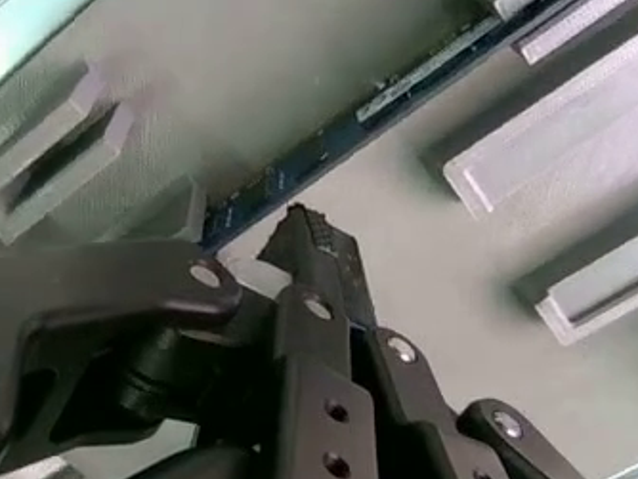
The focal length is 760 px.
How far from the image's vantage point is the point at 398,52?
0.582 ft

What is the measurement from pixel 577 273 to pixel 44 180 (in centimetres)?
13.1

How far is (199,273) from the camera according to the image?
118 mm

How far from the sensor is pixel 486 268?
0.206 m

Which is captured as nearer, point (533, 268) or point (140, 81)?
point (140, 81)

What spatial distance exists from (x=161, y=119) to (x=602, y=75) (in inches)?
3.86

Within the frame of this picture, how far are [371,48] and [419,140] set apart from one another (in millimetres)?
25

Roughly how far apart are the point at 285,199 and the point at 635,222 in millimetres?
93

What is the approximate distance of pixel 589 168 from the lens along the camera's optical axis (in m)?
0.195

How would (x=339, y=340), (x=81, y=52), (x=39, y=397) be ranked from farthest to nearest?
1. (x=81, y=52)
2. (x=339, y=340)
3. (x=39, y=397)

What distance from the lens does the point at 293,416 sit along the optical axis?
9.0 centimetres

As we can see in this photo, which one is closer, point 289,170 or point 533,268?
point 289,170

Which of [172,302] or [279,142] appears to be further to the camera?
[279,142]

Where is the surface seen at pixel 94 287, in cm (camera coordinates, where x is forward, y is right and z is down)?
(10.0, -3.0, 0.6)

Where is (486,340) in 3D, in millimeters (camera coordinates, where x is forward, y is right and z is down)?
(217, 47, 29)

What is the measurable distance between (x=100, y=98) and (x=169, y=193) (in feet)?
0.095

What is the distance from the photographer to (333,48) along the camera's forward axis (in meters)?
0.175

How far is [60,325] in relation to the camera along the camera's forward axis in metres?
0.091

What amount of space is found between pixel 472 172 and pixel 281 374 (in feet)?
0.312

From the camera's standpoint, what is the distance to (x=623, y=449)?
0.242 meters

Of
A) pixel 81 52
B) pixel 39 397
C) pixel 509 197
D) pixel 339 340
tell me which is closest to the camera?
pixel 39 397

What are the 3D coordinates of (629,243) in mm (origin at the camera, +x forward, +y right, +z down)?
(194, 77, 1)

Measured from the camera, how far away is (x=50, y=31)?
0.559 feet
